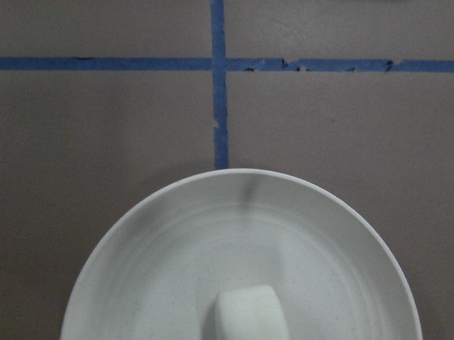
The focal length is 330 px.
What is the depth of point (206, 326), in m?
0.203
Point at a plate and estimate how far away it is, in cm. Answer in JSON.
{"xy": [220, 230], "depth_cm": 21.2}
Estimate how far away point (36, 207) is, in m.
0.217
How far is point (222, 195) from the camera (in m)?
0.205
